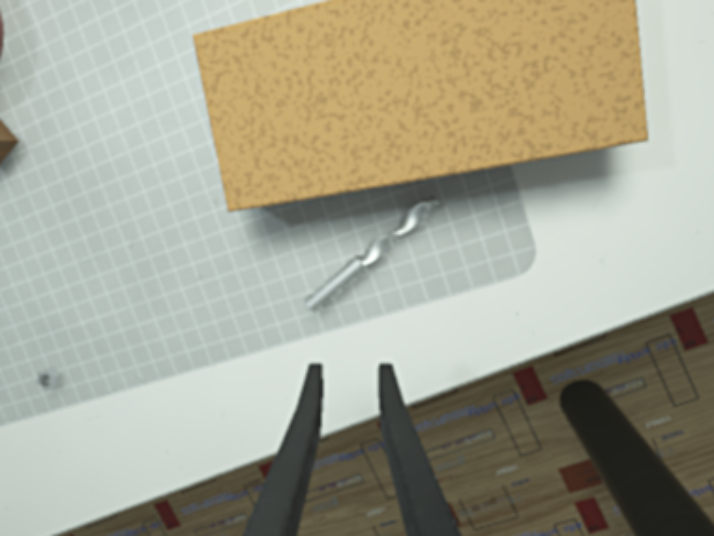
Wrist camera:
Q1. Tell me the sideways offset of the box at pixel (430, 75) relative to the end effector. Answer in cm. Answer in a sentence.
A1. The left-right offset of the box at pixel (430, 75) with respect to the end effector is 2.5cm right.

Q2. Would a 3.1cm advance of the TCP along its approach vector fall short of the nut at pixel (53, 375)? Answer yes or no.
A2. Yes

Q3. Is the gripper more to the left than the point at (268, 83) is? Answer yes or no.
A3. No

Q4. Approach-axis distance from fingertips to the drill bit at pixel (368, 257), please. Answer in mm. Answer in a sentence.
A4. Moving straight along its axis, the tool tip reaches the level of the drill bit at pixel (368, 257) after 69mm.

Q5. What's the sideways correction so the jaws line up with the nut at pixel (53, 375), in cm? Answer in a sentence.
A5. For the fingers to line up with the nut at pixel (53, 375), the hand should shift 14.5cm left.

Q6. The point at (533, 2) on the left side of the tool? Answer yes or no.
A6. No

